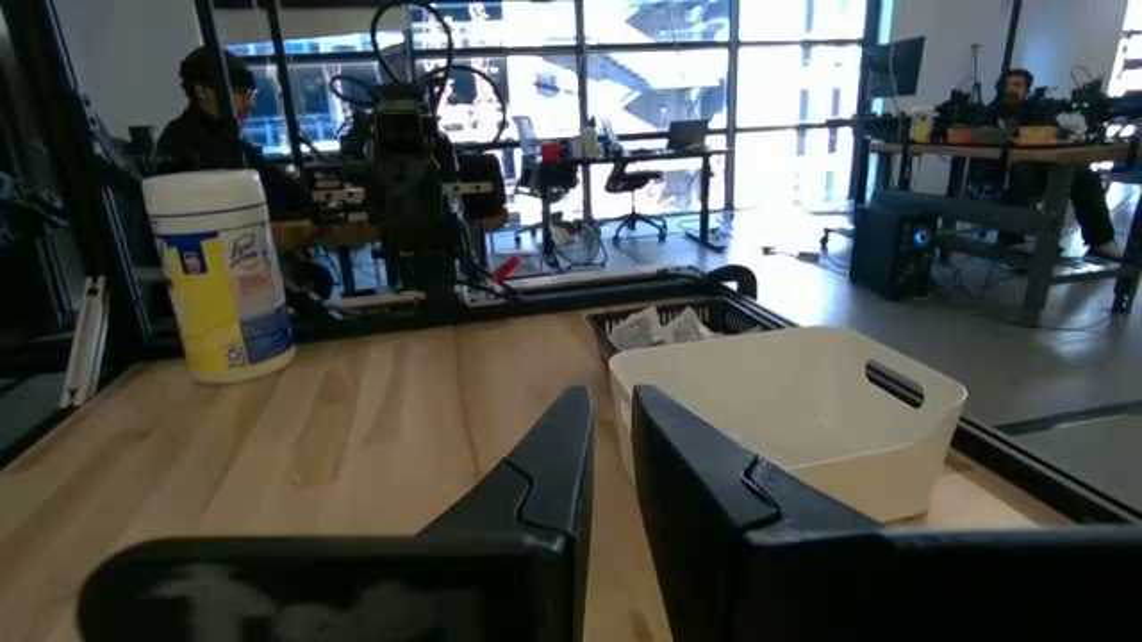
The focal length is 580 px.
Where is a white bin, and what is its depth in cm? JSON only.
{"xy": [778, 386], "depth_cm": 45.8}
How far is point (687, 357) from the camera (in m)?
0.438
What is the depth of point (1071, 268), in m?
3.034
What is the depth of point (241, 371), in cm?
60.7
